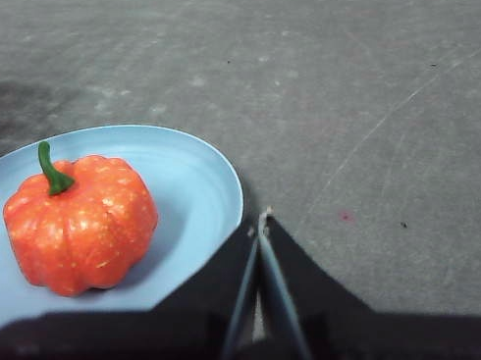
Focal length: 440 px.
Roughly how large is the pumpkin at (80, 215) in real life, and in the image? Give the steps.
Physical size ≈ 7.5 cm
Endpoints: (64, 161), (101, 287)
Size in the image = √((101 - 64)² + (287 - 161)²) = 131 px
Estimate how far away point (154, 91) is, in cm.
45.8
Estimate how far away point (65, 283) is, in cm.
23.5
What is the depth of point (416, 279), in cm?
25.3
